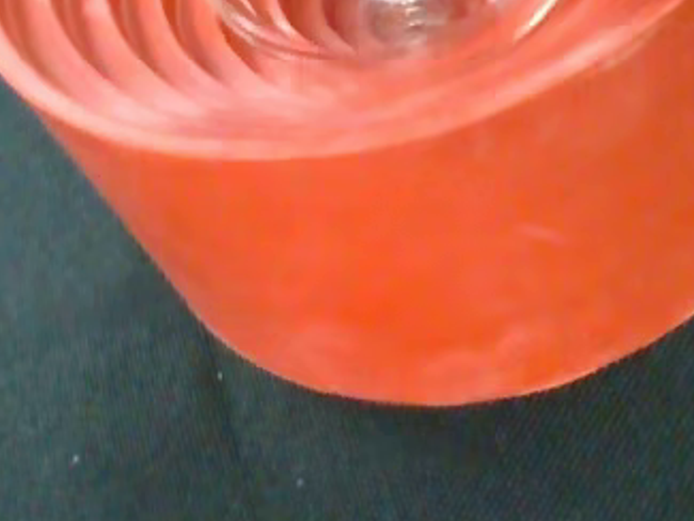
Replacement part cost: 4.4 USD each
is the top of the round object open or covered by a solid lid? The top looks open, with curved ridges visible inside the rim.
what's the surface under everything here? dark woven fabric
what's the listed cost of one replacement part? 4.4 USD
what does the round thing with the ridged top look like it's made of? It looks like it's made of plastic, though I can't confirm that from the photo alone.
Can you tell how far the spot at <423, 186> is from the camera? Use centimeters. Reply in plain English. Somewhere near 11.7 cm.
